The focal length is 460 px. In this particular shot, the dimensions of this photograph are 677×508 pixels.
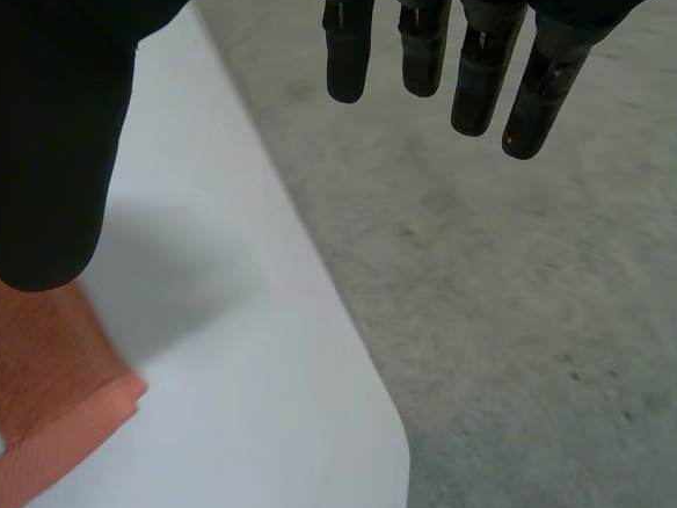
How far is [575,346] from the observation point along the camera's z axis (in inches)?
20.29

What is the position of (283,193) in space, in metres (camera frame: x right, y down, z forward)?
(-0.064, -0.071, 0.534)

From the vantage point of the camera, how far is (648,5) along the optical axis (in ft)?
1.460

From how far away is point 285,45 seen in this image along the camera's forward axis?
20.47 inches

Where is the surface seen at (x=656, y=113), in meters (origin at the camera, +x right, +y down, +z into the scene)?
(0.319, -0.141, 0.459)

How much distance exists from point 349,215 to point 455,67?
0.642 ft

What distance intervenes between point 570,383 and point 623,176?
23.5 centimetres

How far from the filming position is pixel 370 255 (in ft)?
1.786

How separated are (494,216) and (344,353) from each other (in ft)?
0.736

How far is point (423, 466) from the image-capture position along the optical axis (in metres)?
0.579

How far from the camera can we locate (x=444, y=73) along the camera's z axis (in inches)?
19.32

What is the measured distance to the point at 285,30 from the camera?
51.7cm

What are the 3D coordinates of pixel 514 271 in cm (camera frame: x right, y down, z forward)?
(19.7, 2.0, 51.5)

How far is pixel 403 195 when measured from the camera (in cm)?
52.4

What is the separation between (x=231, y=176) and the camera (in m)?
0.436

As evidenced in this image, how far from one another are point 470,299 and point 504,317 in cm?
4.4

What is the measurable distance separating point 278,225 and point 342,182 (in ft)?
0.321

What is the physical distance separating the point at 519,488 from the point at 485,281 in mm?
267
